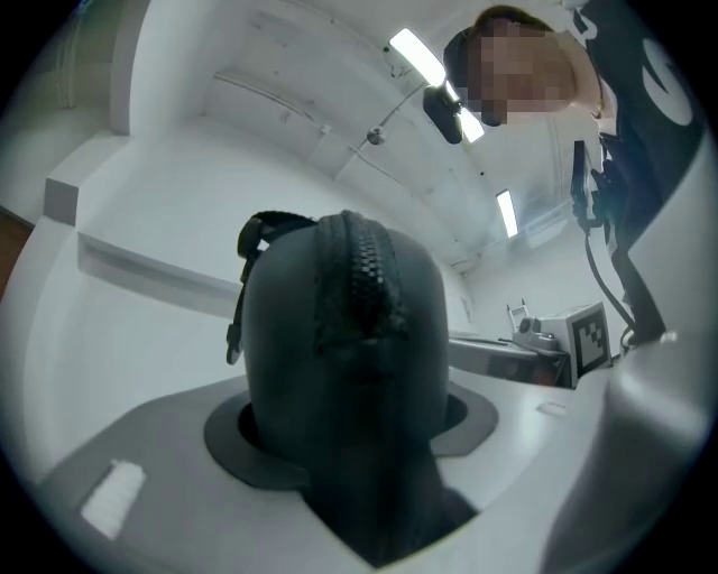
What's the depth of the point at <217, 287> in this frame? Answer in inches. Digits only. 31.9
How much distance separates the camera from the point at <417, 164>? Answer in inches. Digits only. 69.2
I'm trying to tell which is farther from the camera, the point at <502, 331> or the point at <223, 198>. point at <502, 331>
